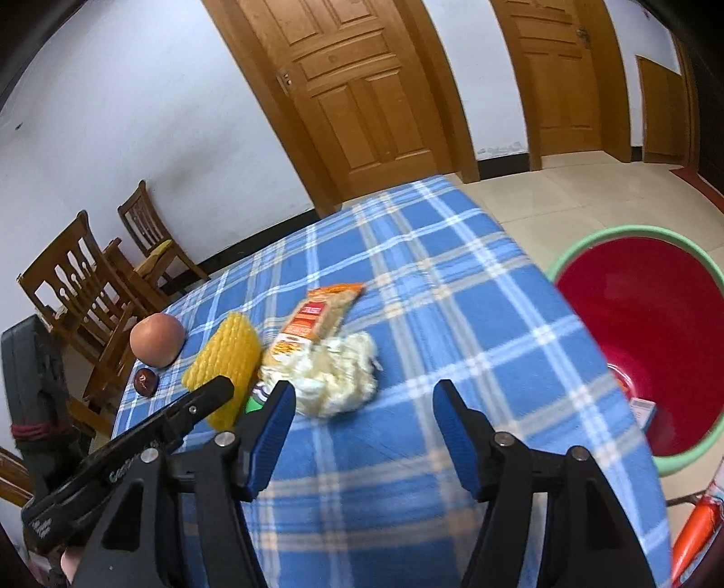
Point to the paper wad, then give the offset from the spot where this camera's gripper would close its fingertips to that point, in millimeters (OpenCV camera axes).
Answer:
(337, 378), offset (-15, -2, 18)

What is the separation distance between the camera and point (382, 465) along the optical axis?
0.14 m

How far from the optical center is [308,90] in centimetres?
119.9

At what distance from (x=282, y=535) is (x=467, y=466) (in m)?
0.13

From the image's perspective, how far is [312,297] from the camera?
23.0 centimetres

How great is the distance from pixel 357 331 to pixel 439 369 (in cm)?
7.2

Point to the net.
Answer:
[229,364]

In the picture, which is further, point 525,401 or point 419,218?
point 419,218

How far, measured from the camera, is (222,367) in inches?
7.02

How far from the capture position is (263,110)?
1.09 meters

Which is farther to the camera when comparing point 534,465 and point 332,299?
point 332,299

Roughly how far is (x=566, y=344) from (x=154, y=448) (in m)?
0.21

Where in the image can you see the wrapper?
(317,324)

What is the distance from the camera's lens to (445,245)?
0.23m

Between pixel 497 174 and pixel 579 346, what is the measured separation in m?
1.62

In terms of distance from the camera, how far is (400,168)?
1.57 metres

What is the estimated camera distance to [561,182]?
1135mm

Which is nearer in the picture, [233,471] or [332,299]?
[233,471]

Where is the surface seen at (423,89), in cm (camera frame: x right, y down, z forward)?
(34.6, -128.8, 117.6)

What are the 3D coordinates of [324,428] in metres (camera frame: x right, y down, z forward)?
(-0.025, 0.073, 0.167)
